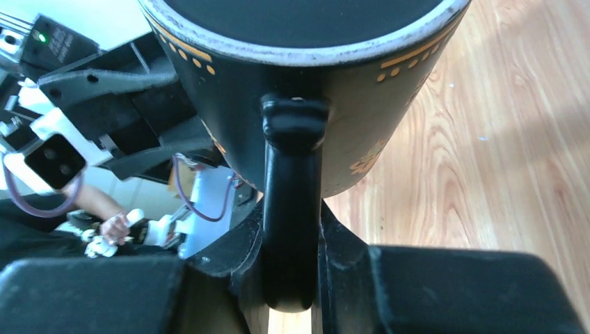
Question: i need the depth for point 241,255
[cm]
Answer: 8.7 cm

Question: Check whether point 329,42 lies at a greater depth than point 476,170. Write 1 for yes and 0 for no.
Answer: 0

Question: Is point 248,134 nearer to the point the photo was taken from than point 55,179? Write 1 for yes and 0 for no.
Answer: 1

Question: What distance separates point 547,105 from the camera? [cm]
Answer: 19.5 cm

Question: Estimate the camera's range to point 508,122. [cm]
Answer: 21.3 cm

